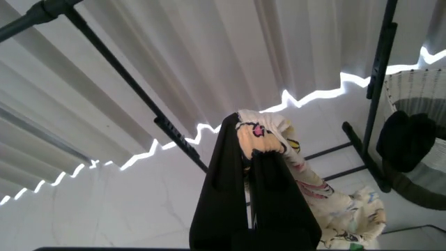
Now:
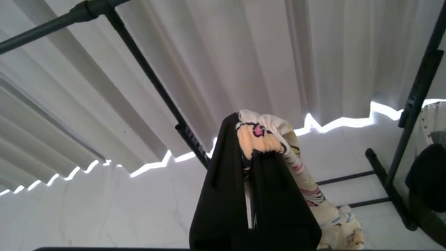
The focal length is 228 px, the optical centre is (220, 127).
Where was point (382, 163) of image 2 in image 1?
[357, 135]
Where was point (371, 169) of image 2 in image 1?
[348, 140]
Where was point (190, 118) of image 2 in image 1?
[173, 110]
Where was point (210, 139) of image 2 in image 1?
[194, 128]
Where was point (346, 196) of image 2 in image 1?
[329, 168]
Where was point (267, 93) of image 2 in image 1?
[244, 77]
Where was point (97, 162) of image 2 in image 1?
[83, 165]
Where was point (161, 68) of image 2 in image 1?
[135, 62]
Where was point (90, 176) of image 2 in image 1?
[78, 178]
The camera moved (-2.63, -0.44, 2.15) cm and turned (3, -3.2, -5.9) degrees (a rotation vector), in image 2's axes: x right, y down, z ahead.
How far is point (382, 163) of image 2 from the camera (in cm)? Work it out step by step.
In image 1: (357, 135)
Lens distortion: small
With the camera's turn undone = (357, 135) rotated by (-3, 3.2, 5.9) degrees = (373, 163)
Parallax in x = 373 − 382 = -9 px, too small to triangulate
Depth ≈ 111.2 cm
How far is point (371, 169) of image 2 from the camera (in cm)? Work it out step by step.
In image 1: (348, 140)
Lens distortion: small
With the camera's turn undone = (348, 140) rotated by (-3, 3.2, 5.9) degrees = (363, 167)
Parallax in x = 363 − 371 = -8 px, too small to triangulate
Depth ≈ 112.1 cm
